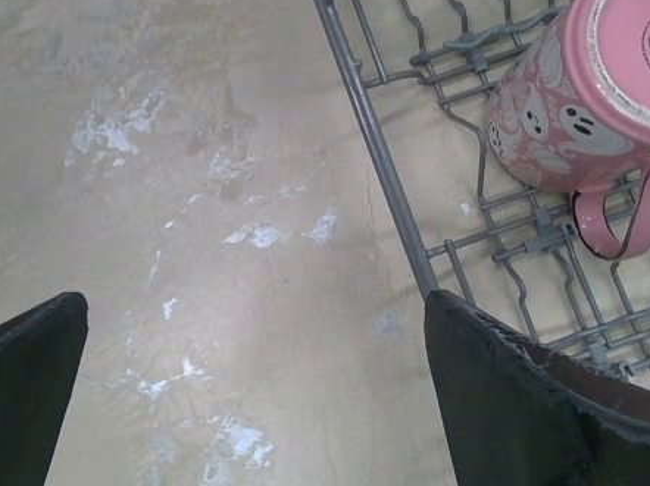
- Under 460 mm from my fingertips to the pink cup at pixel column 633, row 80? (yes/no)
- yes
